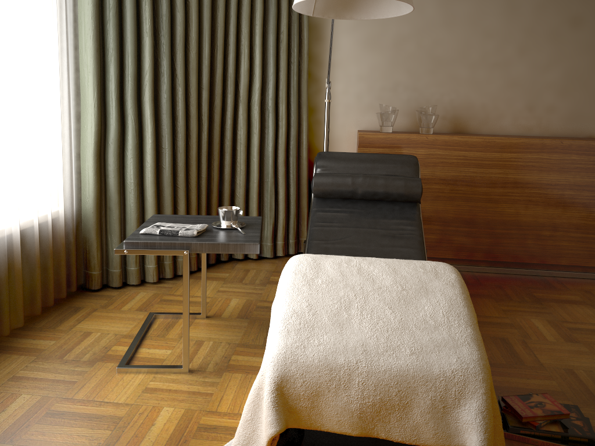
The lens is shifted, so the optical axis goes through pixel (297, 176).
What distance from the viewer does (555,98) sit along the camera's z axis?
362cm

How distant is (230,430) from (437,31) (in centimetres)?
298

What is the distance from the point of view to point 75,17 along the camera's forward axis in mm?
2666

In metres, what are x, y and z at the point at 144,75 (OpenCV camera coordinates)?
(-0.84, -0.56, 2.82)

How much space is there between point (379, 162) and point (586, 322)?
1333mm

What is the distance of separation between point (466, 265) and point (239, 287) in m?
1.53

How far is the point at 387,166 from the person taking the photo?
279cm

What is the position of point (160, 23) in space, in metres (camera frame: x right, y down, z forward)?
(-0.76, -0.85, 2.86)

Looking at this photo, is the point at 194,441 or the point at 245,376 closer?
the point at 194,441

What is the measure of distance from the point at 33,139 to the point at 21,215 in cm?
35

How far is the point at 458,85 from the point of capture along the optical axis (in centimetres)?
368

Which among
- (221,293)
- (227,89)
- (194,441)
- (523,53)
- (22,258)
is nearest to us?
(194,441)

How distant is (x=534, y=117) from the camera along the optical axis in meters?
3.65

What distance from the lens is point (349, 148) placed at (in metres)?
3.82

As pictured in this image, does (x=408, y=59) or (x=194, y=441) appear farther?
(x=408, y=59)

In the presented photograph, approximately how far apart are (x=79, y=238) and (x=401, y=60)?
244 cm

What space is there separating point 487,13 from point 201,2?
198cm

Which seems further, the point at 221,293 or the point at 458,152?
the point at 458,152

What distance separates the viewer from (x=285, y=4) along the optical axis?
3.38 m

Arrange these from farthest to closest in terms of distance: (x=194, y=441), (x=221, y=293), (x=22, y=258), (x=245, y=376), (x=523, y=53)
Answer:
(x=523, y=53)
(x=221, y=293)
(x=22, y=258)
(x=245, y=376)
(x=194, y=441)

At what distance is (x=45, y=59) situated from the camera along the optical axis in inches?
93.2

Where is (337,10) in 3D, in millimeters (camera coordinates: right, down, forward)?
(167, -687, 2121)

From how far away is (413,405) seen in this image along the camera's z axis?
134cm
